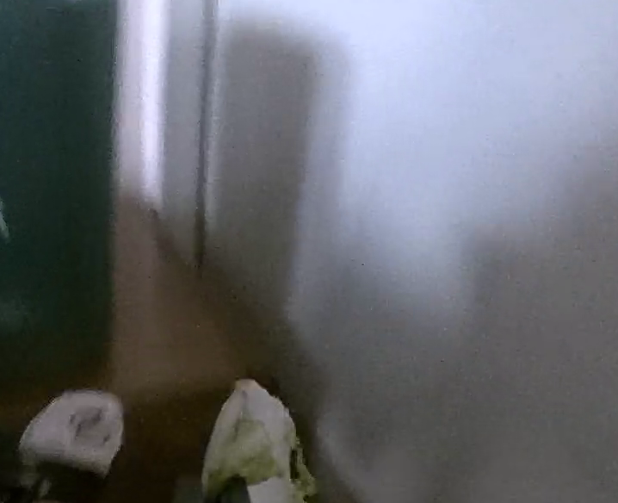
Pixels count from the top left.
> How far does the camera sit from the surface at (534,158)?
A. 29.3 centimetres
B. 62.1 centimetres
A
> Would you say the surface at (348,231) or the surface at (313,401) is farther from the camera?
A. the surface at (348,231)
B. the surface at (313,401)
B
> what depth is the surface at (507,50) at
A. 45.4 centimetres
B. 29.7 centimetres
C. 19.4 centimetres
B
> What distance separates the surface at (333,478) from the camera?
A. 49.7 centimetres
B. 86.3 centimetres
A
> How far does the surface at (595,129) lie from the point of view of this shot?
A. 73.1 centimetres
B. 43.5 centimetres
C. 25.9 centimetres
C
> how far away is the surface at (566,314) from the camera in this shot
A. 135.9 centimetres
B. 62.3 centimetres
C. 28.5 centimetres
C
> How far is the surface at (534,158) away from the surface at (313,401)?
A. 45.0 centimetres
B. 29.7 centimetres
B
